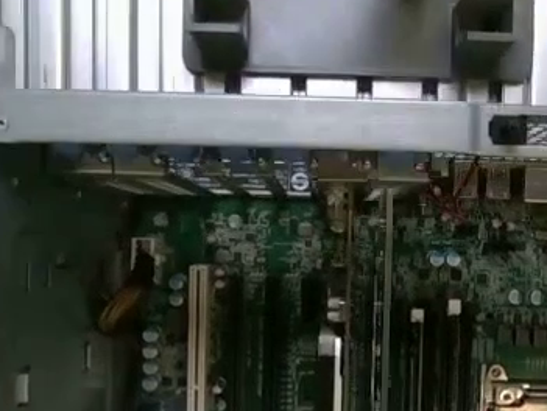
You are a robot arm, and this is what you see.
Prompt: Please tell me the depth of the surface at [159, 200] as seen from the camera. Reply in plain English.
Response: Looking through the camera, the surface at [159, 200] is about 0.355 m away.

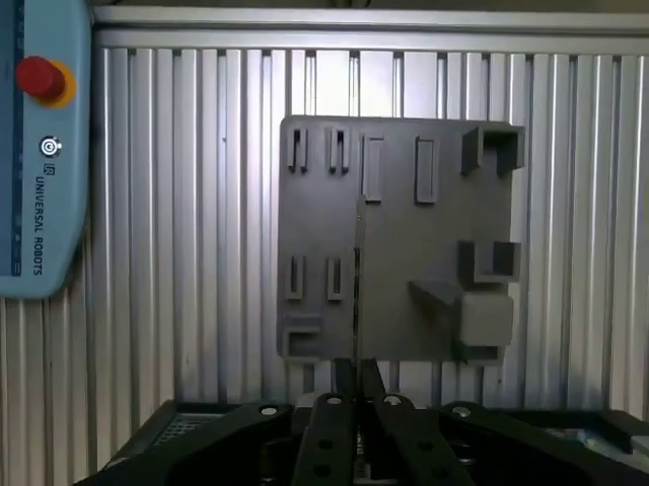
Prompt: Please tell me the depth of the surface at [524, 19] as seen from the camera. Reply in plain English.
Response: Looking through the camera, the surface at [524, 19] is about 0.357 m away.

